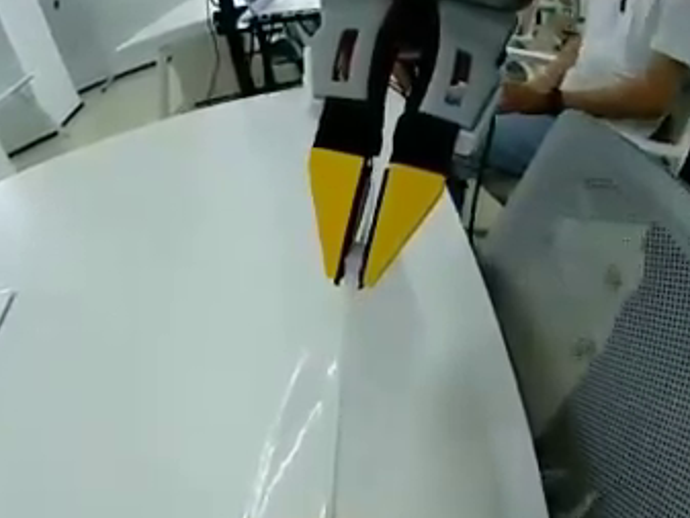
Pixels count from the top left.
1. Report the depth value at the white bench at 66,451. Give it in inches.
11.6 inches
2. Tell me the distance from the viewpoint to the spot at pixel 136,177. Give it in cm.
62.4 centimetres
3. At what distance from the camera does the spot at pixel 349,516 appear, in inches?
9.7 inches
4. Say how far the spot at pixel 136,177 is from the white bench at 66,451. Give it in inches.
17.8 inches
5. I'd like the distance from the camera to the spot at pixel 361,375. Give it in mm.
324 millimetres
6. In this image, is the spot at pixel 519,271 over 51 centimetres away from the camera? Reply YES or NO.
NO
